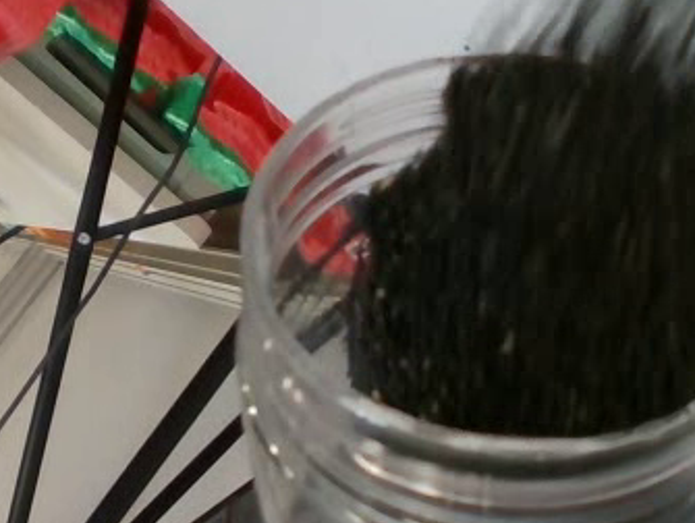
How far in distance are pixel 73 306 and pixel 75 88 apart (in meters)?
0.396

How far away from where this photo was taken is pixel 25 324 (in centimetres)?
262.4

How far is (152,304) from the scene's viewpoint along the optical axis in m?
2.065

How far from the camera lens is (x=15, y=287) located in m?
2.817

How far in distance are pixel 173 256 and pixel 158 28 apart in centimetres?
92.8

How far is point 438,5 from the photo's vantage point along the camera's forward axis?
55.3 centimetres

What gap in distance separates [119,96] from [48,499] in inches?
42.94

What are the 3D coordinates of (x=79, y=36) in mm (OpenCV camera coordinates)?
(-248, -209, 1162)

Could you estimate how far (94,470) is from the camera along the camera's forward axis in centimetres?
182.3

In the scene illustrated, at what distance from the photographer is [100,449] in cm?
184.8

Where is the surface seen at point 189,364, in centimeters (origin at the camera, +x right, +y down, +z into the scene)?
(-22.7, 14.9, 180.1)

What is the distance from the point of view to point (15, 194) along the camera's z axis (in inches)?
77.85

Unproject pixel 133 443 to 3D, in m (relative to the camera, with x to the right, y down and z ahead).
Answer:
(-0.307, 0.262, 1.777)

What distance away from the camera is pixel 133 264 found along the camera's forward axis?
209.8cm

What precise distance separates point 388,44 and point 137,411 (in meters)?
1.299

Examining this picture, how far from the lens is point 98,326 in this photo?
7.175 feet
